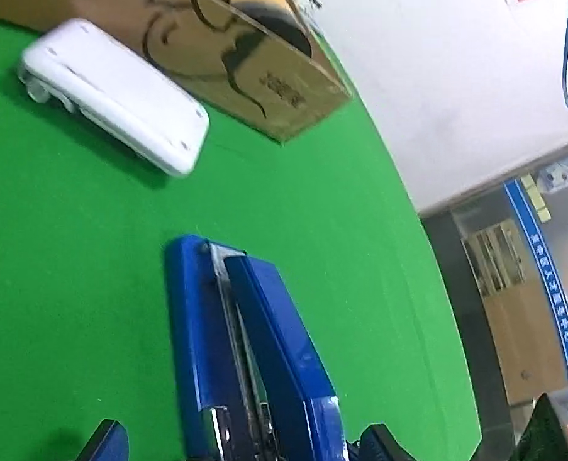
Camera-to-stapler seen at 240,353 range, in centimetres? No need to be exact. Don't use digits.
seventeen centimetres
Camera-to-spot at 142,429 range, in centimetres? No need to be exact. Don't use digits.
thirteen centimetres
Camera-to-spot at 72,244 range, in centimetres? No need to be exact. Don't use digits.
fifteen centimetres
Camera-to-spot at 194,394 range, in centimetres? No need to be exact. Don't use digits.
fifteen centimetres
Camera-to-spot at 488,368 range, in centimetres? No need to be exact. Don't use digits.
two hundred thirteen centimetres
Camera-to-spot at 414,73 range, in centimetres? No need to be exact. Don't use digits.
one hundred forty-one centimetres
